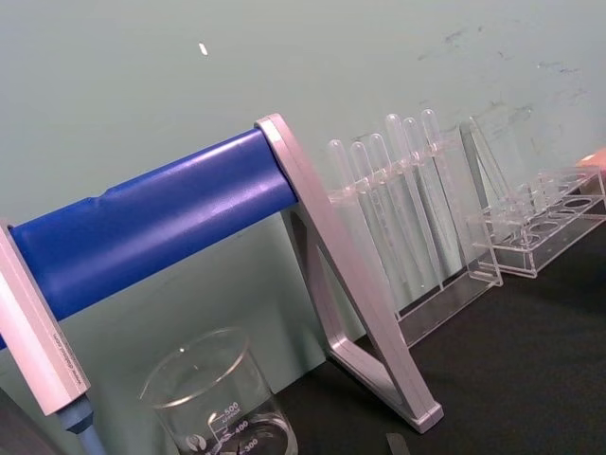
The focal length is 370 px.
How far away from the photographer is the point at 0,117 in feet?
0.975
